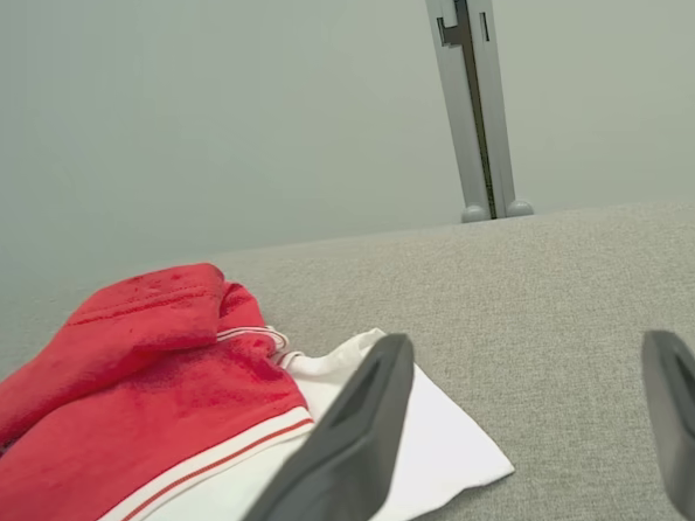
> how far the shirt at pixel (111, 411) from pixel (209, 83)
Around 67.5 cm.
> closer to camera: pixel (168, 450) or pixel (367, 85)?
Pixel (168, 450).
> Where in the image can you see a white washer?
No white washer in this image.
